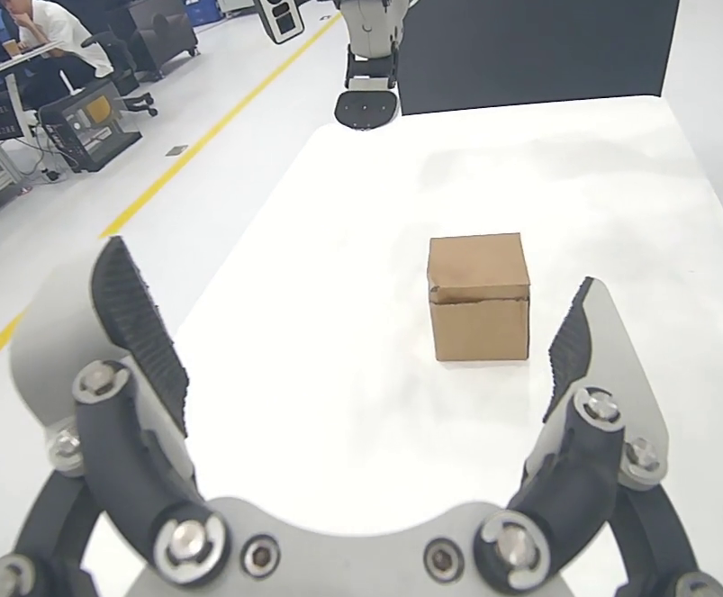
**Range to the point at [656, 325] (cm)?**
Around 38.4 centimetres.

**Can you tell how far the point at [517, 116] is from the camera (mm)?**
Its depth is about 687 millimetres.

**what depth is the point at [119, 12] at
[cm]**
The depth is 346.1 centimetres.

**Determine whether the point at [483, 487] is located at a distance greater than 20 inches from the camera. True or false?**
false

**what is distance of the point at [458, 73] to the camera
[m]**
The point at [458, 73] sits about 1.218 metres away.

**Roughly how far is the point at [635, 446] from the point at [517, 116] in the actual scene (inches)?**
approx 28.2 inches

